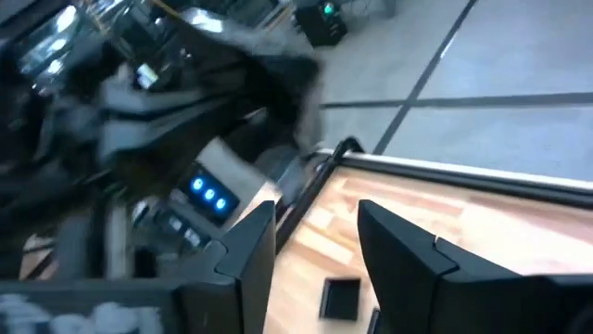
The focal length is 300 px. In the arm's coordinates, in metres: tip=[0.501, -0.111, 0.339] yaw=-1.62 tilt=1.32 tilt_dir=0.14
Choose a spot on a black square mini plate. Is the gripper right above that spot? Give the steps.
Black square mini plate: pixel (338, 309)
Where the gripper would land: below the picture
Offset right in the picture ≈ -0.167 m
Offset up in the picture ≈ 0.140 m
Picture right, in the arm's axes = (cos(yaw), sin(yaw)) = (cos(-1.62), sin(-1.62)) = (-0.049, -0.999)
Picture up, in the arm's axes = (-sin(yaw), cos(yaw)) = (0.999, -0.049)
Move = offset right · picture right + offset up · picture up = -0.167 · (-0.049, -0.999) + 0.140 · (0.999, -0.049) = (0.148, 0.160) m
Goal = tip + move = (0.501, -0.111) + (0.148, 0.160) = (0.649, 0.049) m
Length of the move = √(0.148² + 0.160²) = 0.218 m
Lined up (within 0.02 m)? 0.218 ≥ 0.02, so no
